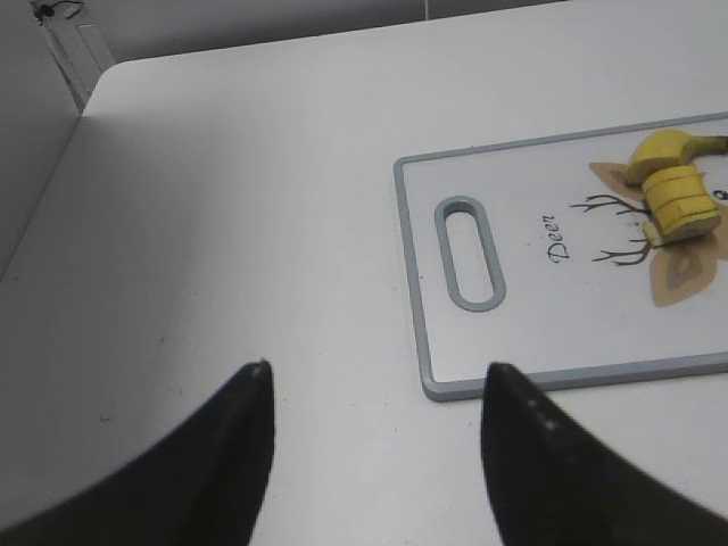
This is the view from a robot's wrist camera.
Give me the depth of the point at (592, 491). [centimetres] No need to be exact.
7

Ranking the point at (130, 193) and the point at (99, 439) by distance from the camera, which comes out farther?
point at (130, 193)

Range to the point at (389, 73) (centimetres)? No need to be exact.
59

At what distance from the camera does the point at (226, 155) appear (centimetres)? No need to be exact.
53

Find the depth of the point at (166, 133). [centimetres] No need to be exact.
57

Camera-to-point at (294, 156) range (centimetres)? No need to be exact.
52

